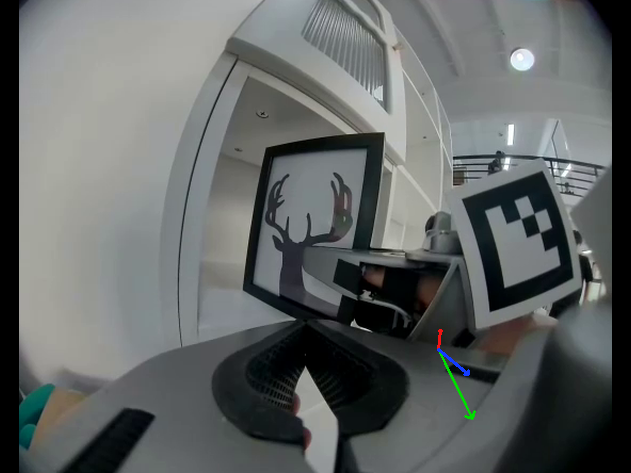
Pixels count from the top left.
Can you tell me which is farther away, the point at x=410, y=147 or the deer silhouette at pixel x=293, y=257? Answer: The point at x=410, y=147 is the farther one.
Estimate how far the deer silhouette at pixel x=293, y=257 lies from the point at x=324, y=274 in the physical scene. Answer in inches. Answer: Straight line: 2.2 inches.
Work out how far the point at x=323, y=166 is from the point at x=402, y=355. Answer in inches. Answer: Estimated: 6.5 inches.
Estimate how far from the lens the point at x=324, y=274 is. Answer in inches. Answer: It's roughly 4.9 inches from the lens.
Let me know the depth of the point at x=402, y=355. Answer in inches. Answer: About 2.2 inches.
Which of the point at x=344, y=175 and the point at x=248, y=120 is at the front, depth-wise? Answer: I'd say the point at x=344, y=175.
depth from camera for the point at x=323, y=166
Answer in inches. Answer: It's roughly 6.3 inches from the lens.
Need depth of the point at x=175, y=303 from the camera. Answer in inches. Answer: Roughly 3.7 inches.
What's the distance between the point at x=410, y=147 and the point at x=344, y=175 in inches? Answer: Roughly 28.0 inches.
